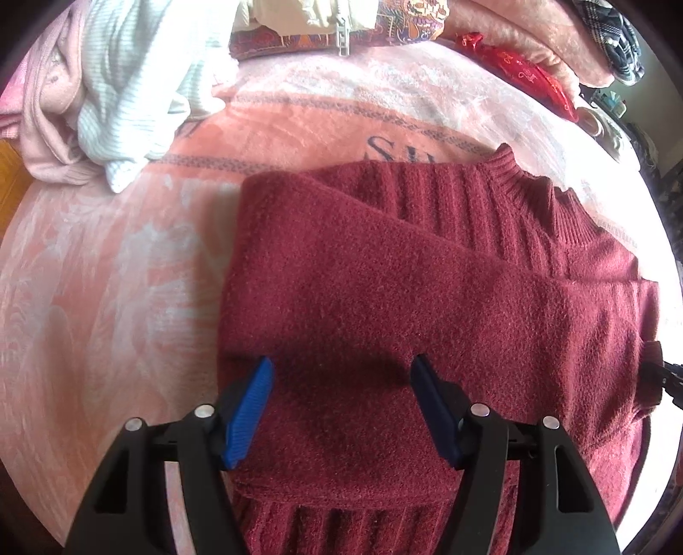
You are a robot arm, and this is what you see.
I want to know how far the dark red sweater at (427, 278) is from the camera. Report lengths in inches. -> 5.3 in
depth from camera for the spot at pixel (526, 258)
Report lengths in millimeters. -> 157 mm
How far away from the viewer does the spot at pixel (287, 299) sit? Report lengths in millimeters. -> 125 mm
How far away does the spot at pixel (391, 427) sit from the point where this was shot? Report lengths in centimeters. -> 10.9 cm
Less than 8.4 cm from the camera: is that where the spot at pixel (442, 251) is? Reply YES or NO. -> NO
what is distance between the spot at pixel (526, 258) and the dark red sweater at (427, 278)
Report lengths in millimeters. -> 95 mm
